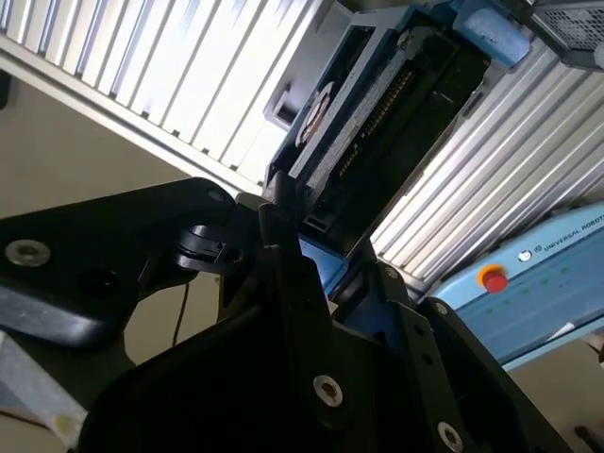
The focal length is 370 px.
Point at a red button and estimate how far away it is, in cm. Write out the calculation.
Location: (494, 280)
Edge pixels: (482, 281), (507, 281)
Size in pixels = 507 - 482 = 25 px
Physical size ≈ 3.1 cm
Depth = focal length * physical size / size in pixels = 370 * 3.1 / 25 = 45.9 cm
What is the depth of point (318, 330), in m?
0.08
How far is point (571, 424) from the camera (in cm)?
208.9
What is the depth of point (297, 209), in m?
0.14
